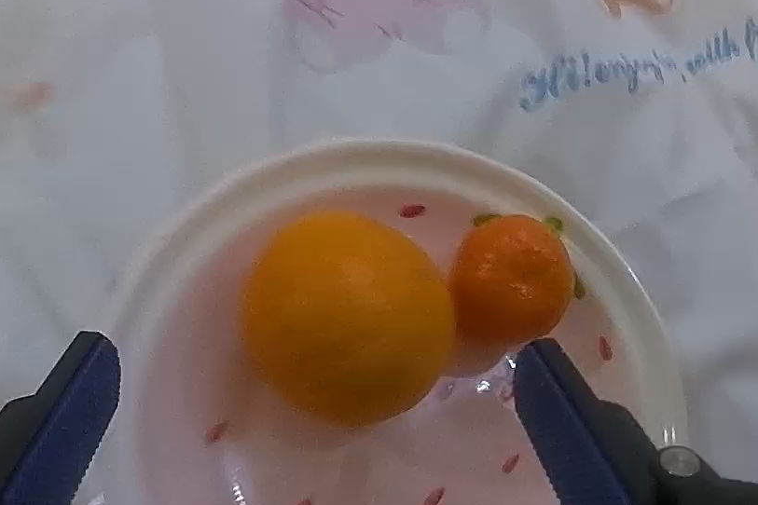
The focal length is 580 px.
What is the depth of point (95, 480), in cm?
13.3
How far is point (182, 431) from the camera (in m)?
0.16
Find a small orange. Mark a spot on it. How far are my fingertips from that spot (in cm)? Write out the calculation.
Where the fingertips would meet: at (314, 340), depth ≈ 13.1 cm
Small orange: at (345, 308), depth ≈ 14.3 cm
Ahead = object depth - fingertip depth = 14.3 - 13.1 = 1.2 cm
Right of the fingertips ≈ 0.8 cm
Down from the fingertips ≈ -0.5 cm
Straight-line distance = √(ahead² + right² + down²) = √(1.2² + 0.8² + (-0.5)²) = 1.5 cm
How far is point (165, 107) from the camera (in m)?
0.21
